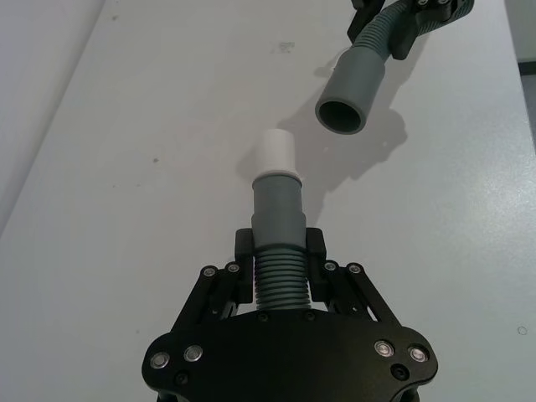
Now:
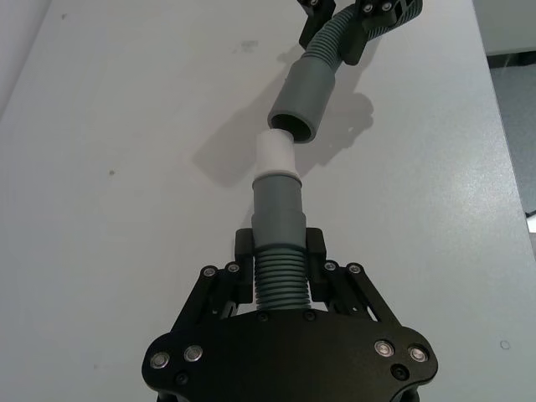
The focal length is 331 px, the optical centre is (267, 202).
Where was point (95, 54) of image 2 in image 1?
[142, 57]
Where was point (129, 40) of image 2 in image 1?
[174, 46]
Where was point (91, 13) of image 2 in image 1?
[140, 19]
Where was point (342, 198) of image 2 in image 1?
[373, 210]
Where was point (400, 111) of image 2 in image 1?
[434, 130]
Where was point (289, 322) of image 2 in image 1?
on the gripper
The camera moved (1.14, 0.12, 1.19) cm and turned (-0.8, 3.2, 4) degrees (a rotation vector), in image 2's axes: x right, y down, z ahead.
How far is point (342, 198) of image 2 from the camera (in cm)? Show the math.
Match in image 1: (373, 210)
Lens distortion: small
Without the rotation = (373, 210) rotated by (0.8, -3.2, -4) degrees = (353, 199)
Shift in x = 353 - 342 = 11 px
Pixels from centre = 353 - 267 = 86 px
Depth = (focal length · move right - pixels from centre · move ahead) / shift = (331 · 1.14 - 86 · 1.19) / 11 = (377.34 - 102.34) / 11 = 275 / 11 = 25.0 cm
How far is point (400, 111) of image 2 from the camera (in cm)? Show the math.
Match in image 1: (434, 130)
Lens distortion: small
Without the rotation = (434, 130) rotated by (0.8, -3.2, -4) degrees = (407, 116)
Shift in x = 407 - 400 = 7 px, too small to triangulate
Estimated depth ≈ 29.0 cm
